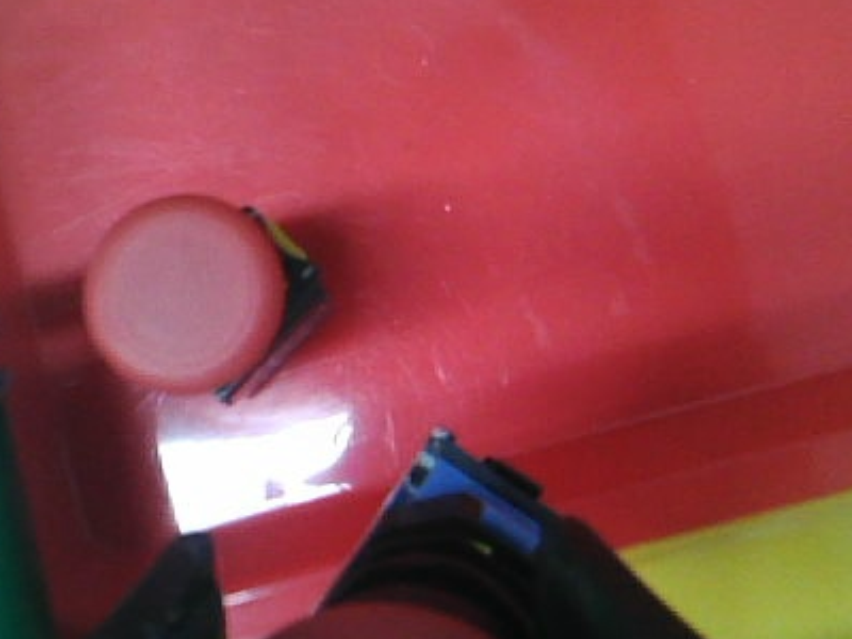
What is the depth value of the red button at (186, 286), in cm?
19.9 centimetres
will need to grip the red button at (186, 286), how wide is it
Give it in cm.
3.8 centimetres
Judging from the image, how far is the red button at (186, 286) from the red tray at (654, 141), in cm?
13.5 centimetres
